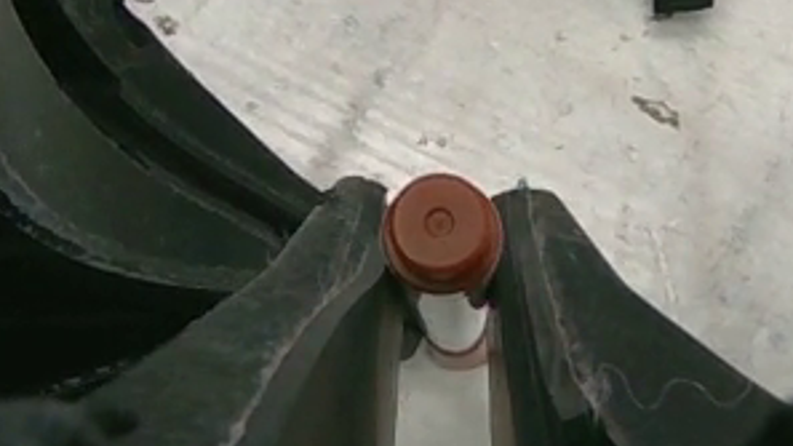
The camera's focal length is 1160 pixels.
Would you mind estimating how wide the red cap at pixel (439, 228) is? Somewhere near 1.1 cm.
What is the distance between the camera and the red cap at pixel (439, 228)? It's roughly 10.8 cm from the lens.
